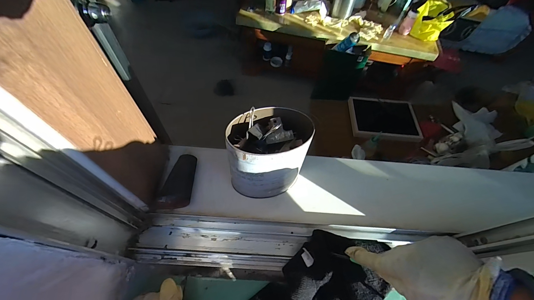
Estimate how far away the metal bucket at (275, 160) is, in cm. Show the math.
Edges: (268, 106), (268, 197)
Physical span ≈ 14.2 cm
Span in pixels = 197 - 106 = 91 px
Focal length ≈ 230 px
Distance from the camera = focal length * physical span / span in pixels = 230 * 14.2 / 91 = 35.9 cm
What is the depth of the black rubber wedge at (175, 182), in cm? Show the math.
Edges: (182, 154), (171, 209)
Physical span ≈ 9.5 cm
Span in pixels = sqrt((182 - 171)^2 + (209 - 154)^2) = 56 px
Distance from the camera = focal length * physical span / span in pixels = 230 * 9.5 / 56 = 39.0 cm
